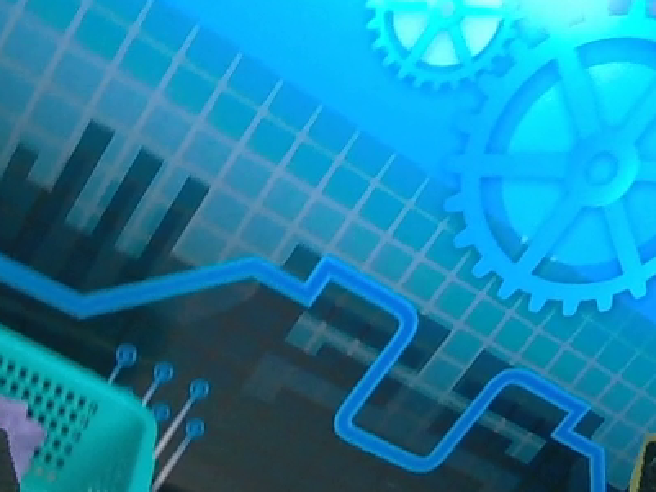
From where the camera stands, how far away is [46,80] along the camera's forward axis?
0.47m

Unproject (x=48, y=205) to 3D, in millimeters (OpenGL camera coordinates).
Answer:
(-224, 33, -500)

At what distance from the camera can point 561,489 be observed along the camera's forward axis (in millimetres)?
704

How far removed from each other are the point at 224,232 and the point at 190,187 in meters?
0.05

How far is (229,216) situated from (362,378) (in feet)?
0.67

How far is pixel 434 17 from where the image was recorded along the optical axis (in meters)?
0.49

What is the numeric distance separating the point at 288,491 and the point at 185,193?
0.33 m

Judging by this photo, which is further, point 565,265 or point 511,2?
point 565,265

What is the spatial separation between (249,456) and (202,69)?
1.206ft

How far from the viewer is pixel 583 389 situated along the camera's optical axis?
25.93 inches

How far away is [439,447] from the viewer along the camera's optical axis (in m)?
0.66

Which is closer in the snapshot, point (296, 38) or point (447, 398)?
point (296, 38)

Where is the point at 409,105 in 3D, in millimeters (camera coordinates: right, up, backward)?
(66, 115, -518)

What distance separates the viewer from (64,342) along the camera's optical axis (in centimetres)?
54.4

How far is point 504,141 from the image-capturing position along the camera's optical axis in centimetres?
54.4

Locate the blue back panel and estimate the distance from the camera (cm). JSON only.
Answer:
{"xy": [604, 165], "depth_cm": 56.8}

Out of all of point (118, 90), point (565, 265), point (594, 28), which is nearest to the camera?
point (118, 90)

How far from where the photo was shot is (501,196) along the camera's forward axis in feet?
1.85
